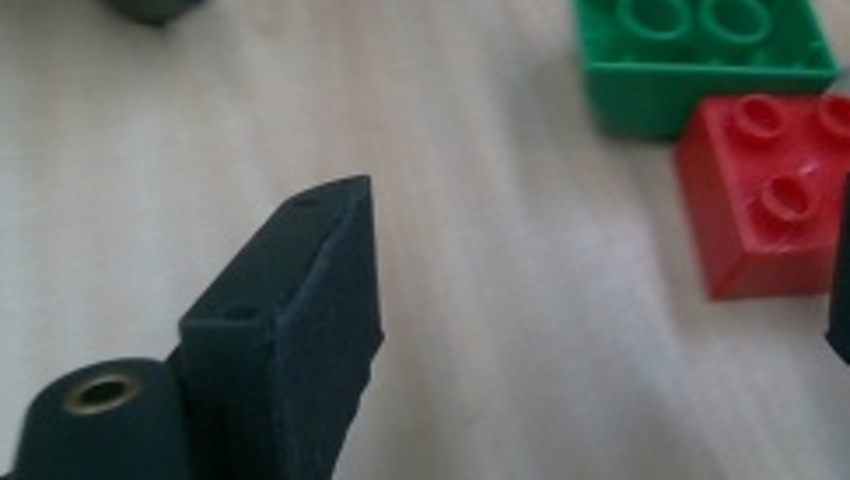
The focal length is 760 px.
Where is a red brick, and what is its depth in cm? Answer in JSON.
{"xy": [771, 187], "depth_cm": 12.4}
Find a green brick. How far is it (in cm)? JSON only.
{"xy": [694, 50], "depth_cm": 14.2}
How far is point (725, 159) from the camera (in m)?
0.129
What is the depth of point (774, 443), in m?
0.122
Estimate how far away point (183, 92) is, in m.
0.140
